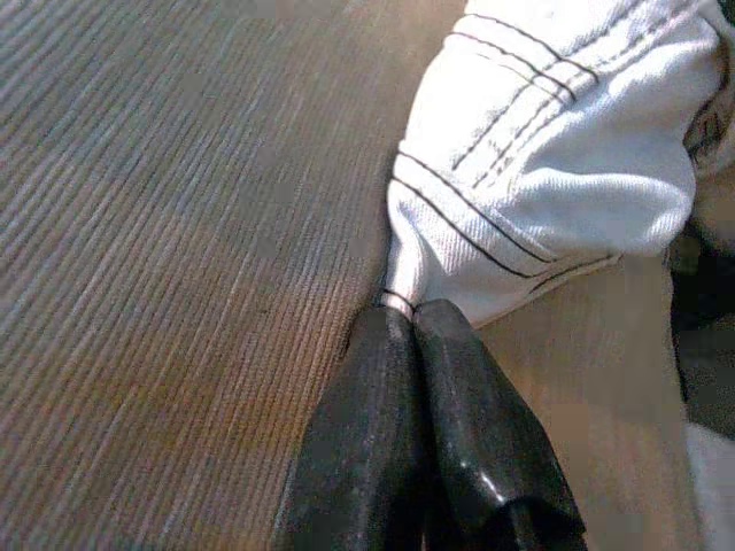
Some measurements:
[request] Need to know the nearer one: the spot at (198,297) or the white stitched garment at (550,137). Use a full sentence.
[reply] Between the white stitched garment at (550,137) and the spot at (198,297), the nearer to the camera turns out to be the spot at (198,297).
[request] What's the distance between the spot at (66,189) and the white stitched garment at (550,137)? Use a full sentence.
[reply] Measured point to point, the spot at (66,189) and the white stitched garment at (550,137) are 9.2 cm apart.
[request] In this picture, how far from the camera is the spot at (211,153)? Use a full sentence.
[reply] The spot at (211,153) has a depth from the camera of 8.4 cm.
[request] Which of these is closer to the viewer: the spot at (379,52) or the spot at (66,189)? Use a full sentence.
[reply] Depth-wise, of the spot at (379,52) and the spot at (66,189), the nearer is the spot at (66,189).
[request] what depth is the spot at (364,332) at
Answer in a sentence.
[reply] The distance from the camera to the spot at (364,332) comes out to 8.5 cm.
